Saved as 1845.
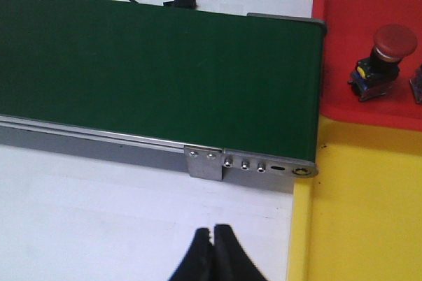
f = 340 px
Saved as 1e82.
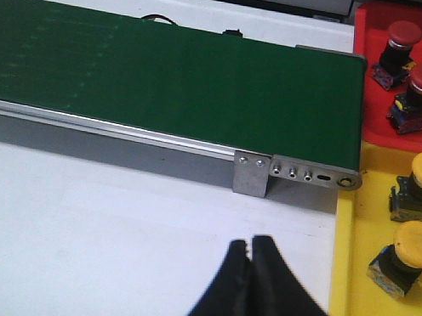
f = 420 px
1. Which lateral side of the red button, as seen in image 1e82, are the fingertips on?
left
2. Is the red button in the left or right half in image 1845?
right
